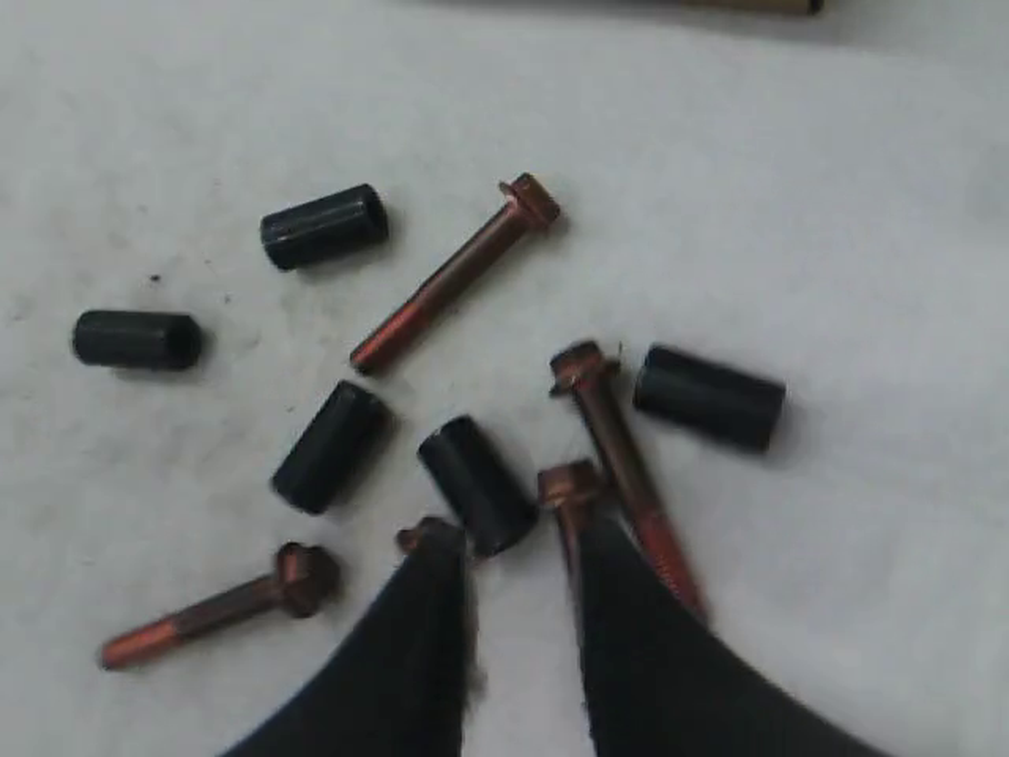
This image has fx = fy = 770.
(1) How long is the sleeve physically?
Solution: approx. 37 millimeters
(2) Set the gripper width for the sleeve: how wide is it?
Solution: approx. 18 millimeters
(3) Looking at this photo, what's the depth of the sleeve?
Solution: approx. 202 millimeters
